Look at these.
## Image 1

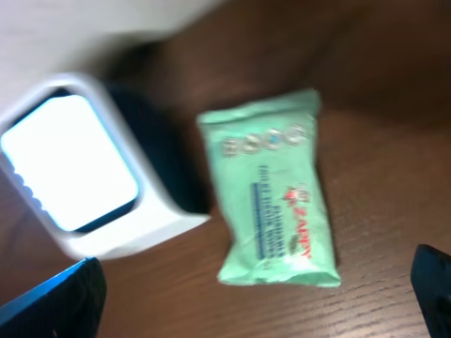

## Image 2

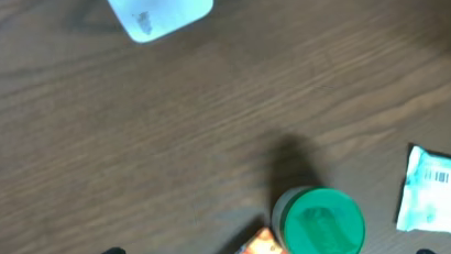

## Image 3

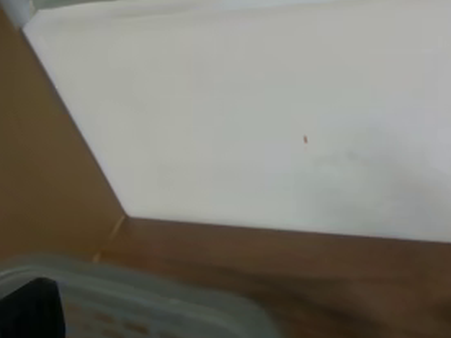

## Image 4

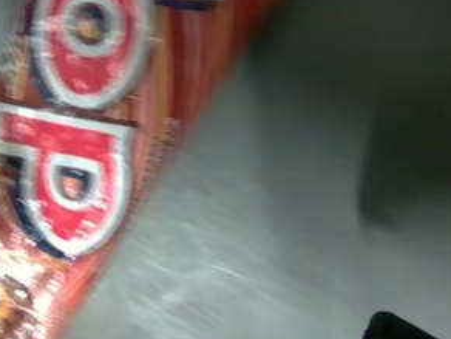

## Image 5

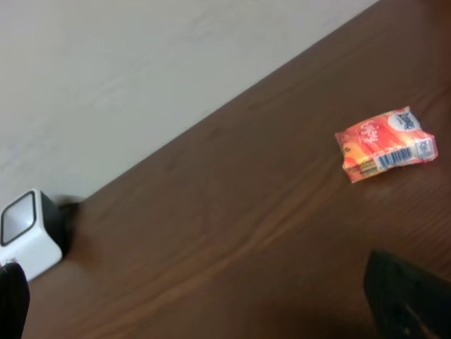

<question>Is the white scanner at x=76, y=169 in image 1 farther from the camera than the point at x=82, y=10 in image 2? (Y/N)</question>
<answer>N</answer>
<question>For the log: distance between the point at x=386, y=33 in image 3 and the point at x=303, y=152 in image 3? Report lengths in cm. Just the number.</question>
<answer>20.3</answer>
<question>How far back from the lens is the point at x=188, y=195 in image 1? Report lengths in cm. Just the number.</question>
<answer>22.2</answer>
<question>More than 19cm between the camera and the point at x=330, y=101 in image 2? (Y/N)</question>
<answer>Y</answer>
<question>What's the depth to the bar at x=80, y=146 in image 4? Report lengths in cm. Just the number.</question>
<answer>10.1</answer>
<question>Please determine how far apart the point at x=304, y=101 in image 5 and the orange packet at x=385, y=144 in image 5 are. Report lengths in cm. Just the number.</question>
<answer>20.1</answer>
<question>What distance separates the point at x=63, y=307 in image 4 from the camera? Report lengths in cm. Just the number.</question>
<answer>11.6</answer>
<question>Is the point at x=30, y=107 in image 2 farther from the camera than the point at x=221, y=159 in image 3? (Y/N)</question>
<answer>N</answer>
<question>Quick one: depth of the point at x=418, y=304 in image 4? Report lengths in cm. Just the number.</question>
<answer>13.0</answer>
